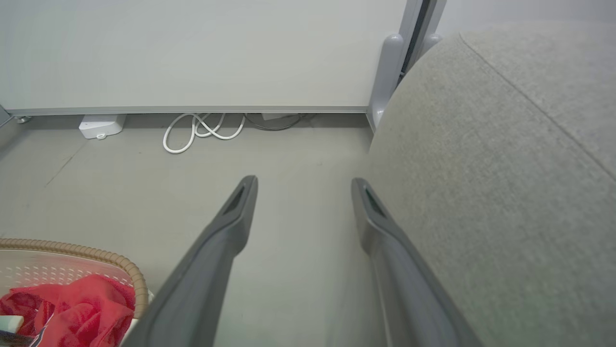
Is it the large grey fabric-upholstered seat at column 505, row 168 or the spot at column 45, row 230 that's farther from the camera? spot at column 45, row 230
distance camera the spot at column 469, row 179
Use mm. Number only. 137
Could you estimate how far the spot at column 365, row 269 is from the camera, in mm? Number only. 392
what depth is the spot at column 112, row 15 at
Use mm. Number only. 410
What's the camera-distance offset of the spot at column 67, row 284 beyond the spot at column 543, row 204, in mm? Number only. 181
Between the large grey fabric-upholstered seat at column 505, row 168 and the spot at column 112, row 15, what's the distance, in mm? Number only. 613
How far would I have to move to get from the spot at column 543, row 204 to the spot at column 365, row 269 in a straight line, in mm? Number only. 328
